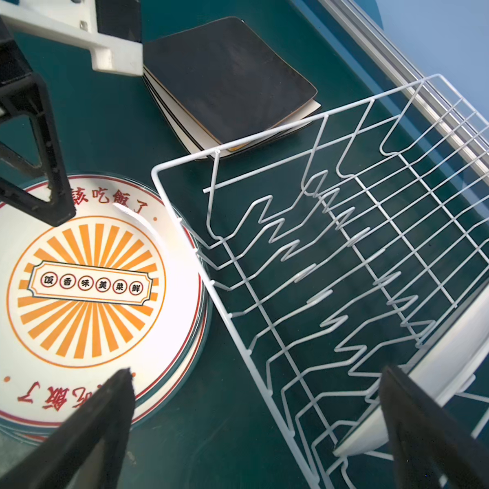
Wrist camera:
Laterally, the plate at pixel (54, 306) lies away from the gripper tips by 172 millimeters left.
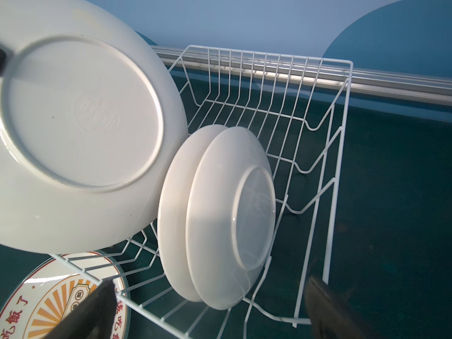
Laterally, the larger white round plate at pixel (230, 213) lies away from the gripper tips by 26 millimeters right.
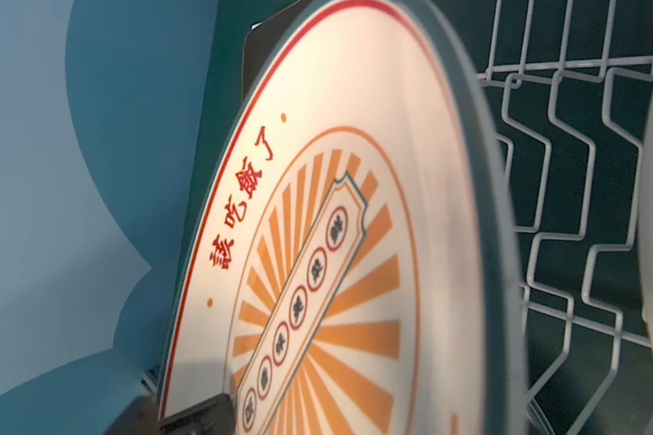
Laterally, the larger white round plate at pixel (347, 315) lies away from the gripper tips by 11 millimeters right.
